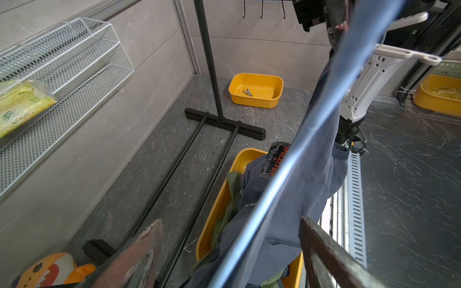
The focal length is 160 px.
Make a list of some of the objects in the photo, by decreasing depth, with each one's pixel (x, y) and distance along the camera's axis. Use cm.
1. yellow plastic basket: [266, 90], 82.7 cm
2. yellow plastic basket: [246, 156], 57.3 cm
3. black metal clothes rack: [99, 251], 46.6 cm
4. orange plush toy: [60, 268], 42.2 cm

